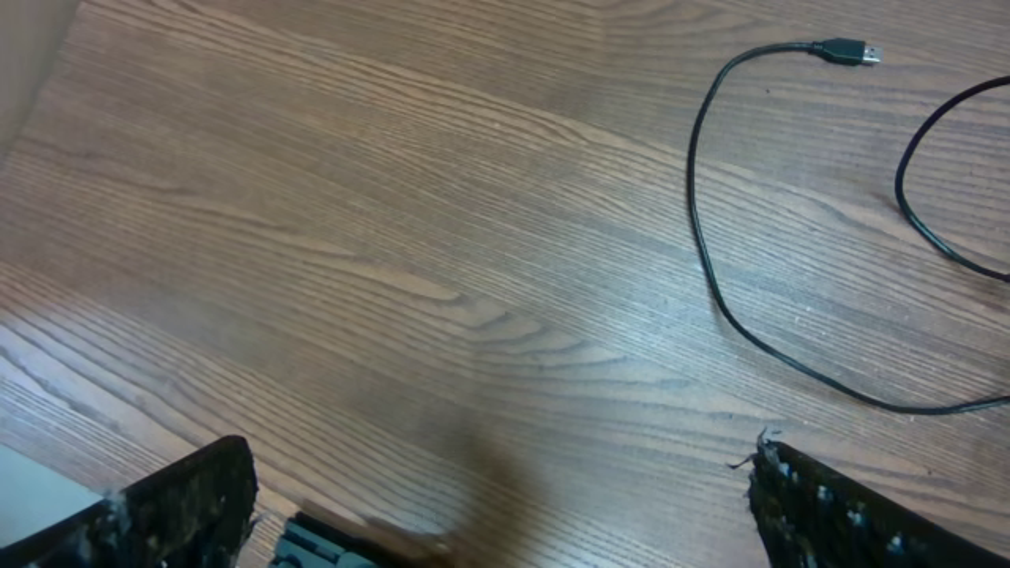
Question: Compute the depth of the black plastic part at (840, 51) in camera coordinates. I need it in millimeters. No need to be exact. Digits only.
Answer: 383

